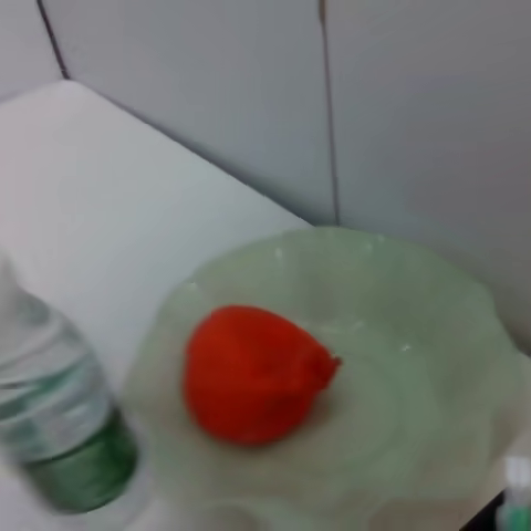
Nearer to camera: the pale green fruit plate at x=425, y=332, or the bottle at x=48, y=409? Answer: the bottle
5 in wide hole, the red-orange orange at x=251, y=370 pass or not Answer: yes
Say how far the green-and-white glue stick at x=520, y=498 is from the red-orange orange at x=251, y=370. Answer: 0.160 m
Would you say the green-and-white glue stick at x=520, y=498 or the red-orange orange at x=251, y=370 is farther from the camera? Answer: the red-orange orange
